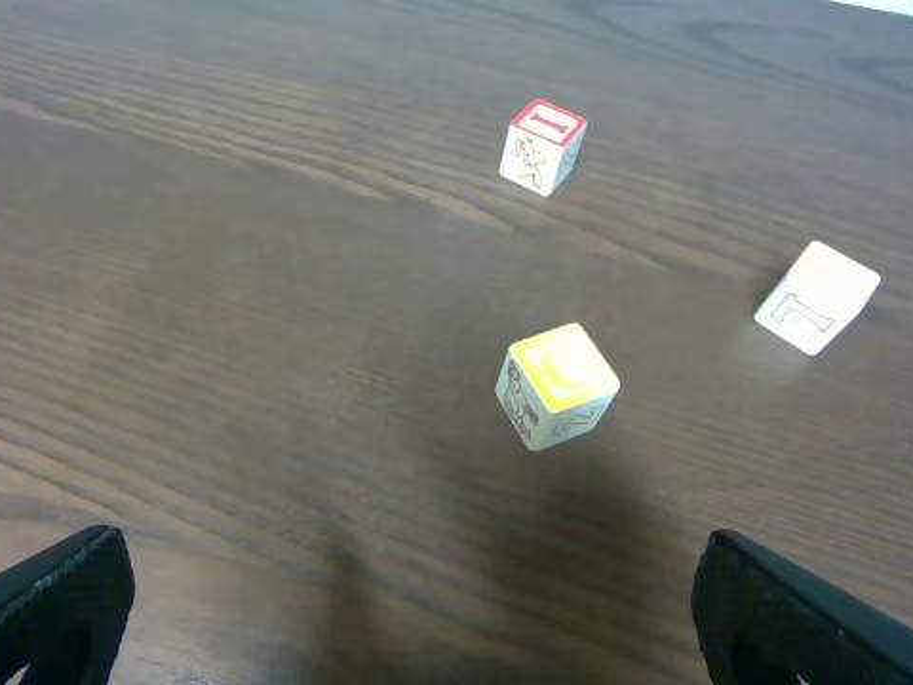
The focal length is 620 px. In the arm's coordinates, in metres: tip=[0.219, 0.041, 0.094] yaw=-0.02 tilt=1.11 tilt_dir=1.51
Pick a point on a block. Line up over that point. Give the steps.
Block: pixel (558, 383)
Going straight down, the gripper lands at: (376, 678)
Offset right in the image ≈ 0.057 m
Offset up in the image ≈ 0.086 m
Image right, in the arm's axes = (cos(yaw), sin(yaw)) = (cos(-0.02), sin(-0.02)) = (1.000, -0.020)
Image up, in the arm's axes = (-sin(yaw), cos(yaw)) = (0.020, 1.000)
Move = offset right × image right + offset up × image up = 0.057 × (1.000, -0.020) + 0.086 × (0.020, 1.000) = (0.059, 0.085) m
New position = tip + move = (0.219, 0.041) + (0.059, 0.085) = (0.278, 0.126) m
Distance to move = √(0.059² + 0.085²) = 0.103 m
Lined up already (within 0.02 m)? 0.103 ≥ 0.02, so no
